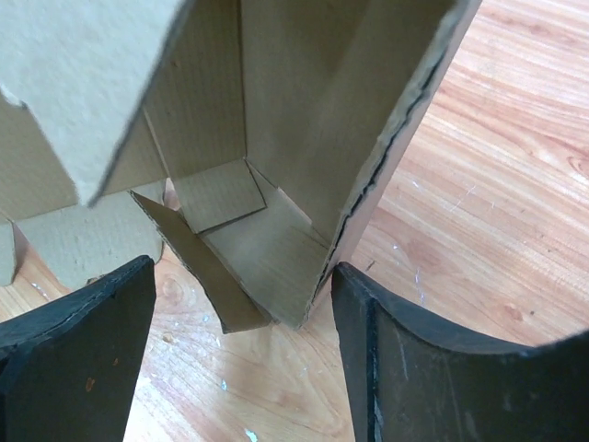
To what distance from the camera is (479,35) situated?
274mm

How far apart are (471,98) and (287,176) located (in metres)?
0.134

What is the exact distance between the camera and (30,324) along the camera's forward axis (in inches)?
3.12

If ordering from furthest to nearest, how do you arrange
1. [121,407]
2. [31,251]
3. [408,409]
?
[31,251] > [121,407] > [408,409]

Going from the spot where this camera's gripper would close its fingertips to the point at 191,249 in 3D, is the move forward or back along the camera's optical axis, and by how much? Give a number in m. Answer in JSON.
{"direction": "forward", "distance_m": 0.054}

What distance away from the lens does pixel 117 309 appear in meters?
0.106

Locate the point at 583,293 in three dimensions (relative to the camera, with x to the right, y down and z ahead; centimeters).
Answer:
(14.1, 3.6, 20.7)

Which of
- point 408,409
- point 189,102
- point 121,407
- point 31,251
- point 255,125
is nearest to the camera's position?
point 408,409

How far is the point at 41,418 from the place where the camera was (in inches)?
2.68

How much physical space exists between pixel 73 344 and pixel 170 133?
0.132 m

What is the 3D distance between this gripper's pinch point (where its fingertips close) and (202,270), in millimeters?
52

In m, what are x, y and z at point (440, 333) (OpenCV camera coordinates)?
(0.029, 0.022, 0.081)

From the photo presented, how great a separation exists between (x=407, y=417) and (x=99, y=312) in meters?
0.073

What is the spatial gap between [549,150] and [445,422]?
225 millimetres

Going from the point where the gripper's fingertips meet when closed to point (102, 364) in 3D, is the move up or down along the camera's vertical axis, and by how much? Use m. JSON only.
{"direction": "down", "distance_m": 0.019}

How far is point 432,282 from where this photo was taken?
0.211 m

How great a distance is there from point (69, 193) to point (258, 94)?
0.119 meters

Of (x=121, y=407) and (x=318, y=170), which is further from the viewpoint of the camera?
(x=318, y=170)

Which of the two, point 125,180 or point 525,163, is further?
point 525,163

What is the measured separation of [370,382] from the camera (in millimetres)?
101

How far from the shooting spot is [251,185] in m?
0.228

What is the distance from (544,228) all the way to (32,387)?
237mm

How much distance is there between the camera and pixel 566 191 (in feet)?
0.749

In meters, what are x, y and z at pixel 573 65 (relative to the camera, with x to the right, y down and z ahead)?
(0.174, -0.097, 0.261)

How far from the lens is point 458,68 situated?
0.264 m

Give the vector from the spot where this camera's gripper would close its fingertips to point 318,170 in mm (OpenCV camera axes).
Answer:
(30, -40, 33)

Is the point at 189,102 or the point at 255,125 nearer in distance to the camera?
the point at 189,102
